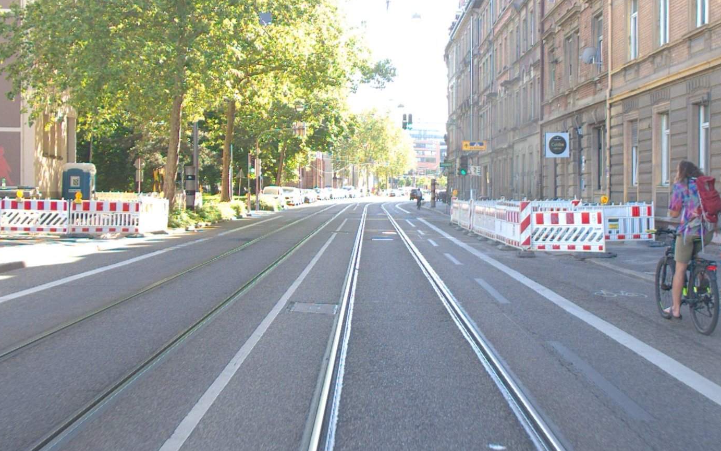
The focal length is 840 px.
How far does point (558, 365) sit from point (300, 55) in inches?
1277

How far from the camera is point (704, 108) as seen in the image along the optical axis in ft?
66.0

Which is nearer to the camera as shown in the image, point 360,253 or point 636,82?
point 360,253

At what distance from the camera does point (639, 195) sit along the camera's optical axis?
954 inches

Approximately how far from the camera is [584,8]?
1186 inches

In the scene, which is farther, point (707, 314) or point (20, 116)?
point (20, 116)

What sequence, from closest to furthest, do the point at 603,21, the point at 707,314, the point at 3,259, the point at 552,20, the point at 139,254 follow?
the point at 707,314 < the point at 3,259 < the point at 139,254 < the point at 603,21 < the point at 552,20

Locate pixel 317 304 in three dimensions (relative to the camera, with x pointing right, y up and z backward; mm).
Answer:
(-560, -989, -11211)

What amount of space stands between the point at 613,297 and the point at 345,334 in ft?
15.3

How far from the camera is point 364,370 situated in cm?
729

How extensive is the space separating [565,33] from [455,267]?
65.1 feet

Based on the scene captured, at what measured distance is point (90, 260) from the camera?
1777 centimetres

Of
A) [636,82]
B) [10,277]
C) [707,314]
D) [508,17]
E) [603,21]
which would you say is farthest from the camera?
[508,17]

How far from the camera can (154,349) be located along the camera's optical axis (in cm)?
800

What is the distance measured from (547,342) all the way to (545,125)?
97.6 ft

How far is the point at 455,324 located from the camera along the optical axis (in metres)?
9.53

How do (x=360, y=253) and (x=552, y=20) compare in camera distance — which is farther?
(x=552, y=20)

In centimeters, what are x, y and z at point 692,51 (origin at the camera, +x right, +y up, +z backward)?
(806, 403, -2008)

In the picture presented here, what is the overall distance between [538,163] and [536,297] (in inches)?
1118

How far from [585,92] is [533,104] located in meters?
9.74

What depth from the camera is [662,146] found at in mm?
22772

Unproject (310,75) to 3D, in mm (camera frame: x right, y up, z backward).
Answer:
(-2403, 6948, -40711)

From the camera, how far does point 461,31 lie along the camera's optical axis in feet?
234
